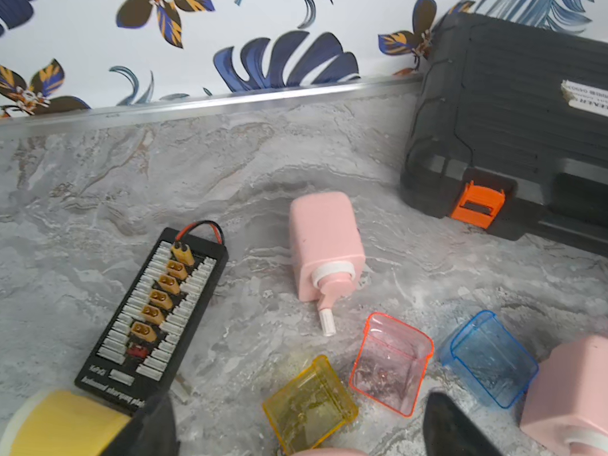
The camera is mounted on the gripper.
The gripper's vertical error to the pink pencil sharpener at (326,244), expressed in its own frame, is 7.8 centimeters down.
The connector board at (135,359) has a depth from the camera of 30.9 centimeters.
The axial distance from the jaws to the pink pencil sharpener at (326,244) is 19.2 centimeters.
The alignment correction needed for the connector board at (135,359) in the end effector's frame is 13.4 centimeters to the left and 15.9 centimeters down.
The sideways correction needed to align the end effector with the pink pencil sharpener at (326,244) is 1.9 centimeters to the right.
